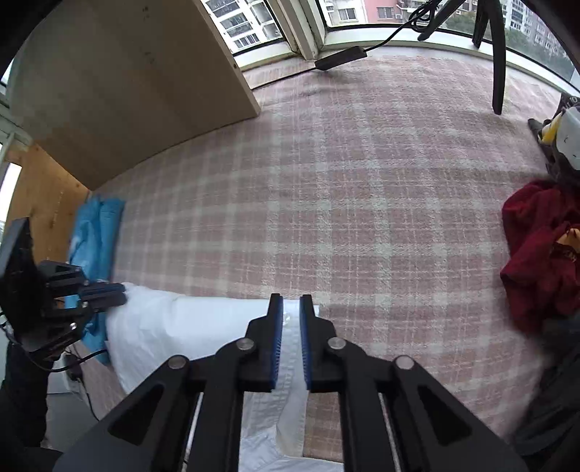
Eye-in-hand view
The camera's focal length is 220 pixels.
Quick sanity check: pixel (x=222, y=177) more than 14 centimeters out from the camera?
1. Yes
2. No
1
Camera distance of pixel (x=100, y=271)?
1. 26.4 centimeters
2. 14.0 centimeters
1
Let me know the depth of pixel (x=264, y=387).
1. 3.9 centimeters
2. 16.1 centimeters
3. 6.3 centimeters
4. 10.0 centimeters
3
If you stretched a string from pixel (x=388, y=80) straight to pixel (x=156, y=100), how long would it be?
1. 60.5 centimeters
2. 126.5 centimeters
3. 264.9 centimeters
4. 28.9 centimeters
4
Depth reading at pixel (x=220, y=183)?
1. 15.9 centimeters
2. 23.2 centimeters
2
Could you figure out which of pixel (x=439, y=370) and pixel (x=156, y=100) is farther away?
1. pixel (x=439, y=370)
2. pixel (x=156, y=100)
2
